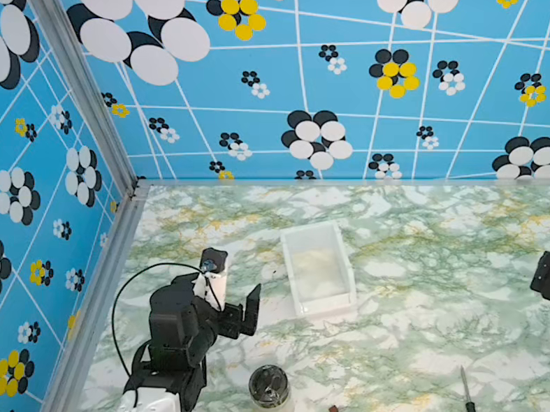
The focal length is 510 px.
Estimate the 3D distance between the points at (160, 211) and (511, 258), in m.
0.786
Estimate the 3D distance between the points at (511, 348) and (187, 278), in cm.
59.4
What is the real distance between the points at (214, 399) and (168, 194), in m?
0.525
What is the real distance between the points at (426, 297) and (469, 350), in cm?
13.5
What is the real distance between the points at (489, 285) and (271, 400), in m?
0.507
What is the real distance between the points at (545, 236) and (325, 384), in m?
0.580
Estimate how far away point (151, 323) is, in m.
0.637
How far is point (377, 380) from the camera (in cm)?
91.8
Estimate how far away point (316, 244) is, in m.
1.023
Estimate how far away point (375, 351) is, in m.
0.954
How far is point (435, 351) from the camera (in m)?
0.948
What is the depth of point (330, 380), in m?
0.920
